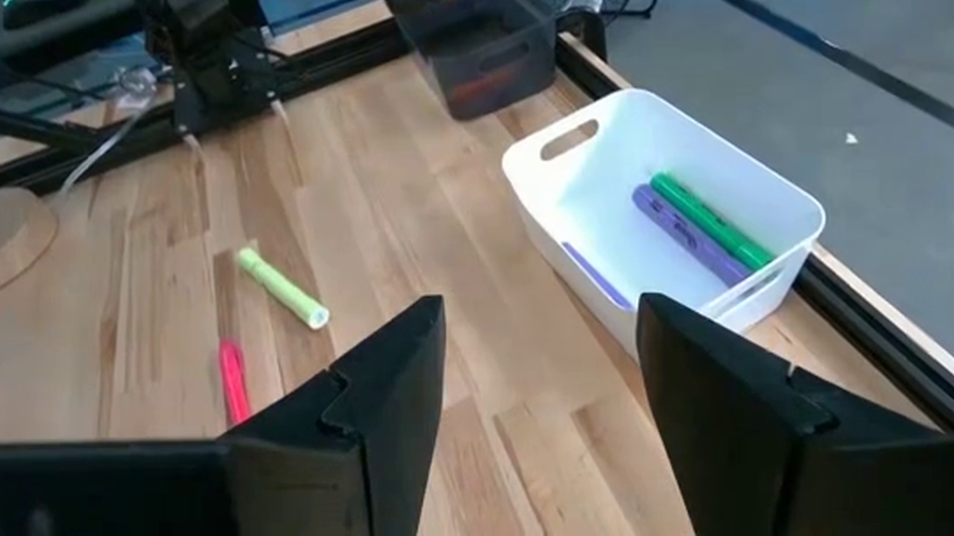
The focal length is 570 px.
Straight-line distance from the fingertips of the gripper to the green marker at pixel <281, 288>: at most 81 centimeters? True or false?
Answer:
True
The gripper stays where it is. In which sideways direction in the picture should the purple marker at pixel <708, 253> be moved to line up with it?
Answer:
Left
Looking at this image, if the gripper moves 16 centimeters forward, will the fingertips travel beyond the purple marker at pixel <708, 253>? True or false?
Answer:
False
